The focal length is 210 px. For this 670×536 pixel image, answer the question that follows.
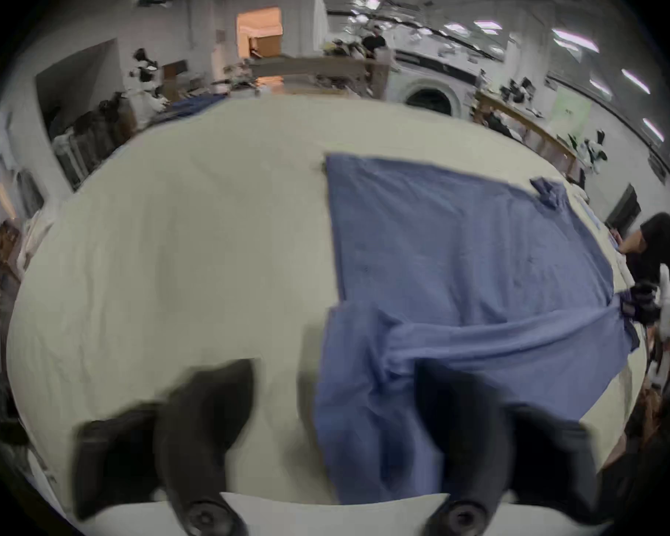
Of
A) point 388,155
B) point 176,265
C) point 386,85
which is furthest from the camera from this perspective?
point 386,85

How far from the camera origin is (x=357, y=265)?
0.157 metres

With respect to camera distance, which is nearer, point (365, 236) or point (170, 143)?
point (365, 236)

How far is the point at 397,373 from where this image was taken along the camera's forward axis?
0.107 meters

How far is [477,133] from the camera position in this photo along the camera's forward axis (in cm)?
50.5

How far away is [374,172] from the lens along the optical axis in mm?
219

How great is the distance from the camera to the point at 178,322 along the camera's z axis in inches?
4.86

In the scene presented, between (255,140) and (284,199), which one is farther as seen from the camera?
(255,140)

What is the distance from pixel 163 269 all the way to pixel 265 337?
0.116 metres

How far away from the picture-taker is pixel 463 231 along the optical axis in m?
0.186

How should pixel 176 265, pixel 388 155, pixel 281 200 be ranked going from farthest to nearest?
pixel 388 155 → pixel 281 200 → pixel 176 265

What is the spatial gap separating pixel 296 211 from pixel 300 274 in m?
0.069

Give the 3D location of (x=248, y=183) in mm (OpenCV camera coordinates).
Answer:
(-97, -96, 212)

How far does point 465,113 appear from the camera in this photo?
96.3 centimetres

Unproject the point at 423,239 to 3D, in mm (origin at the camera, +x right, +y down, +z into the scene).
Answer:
(80, -26, 177)

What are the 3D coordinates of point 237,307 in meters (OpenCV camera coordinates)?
(-0.068, 0.028, 0.136)

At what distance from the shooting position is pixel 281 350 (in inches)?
4.84

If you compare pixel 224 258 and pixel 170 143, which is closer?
pixel 224 258

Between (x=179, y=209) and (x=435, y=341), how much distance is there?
0.899ft

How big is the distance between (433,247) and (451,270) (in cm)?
2.7

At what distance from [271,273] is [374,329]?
84 mm

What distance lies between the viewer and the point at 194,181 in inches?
8.49

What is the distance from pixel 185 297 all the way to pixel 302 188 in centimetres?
15.3
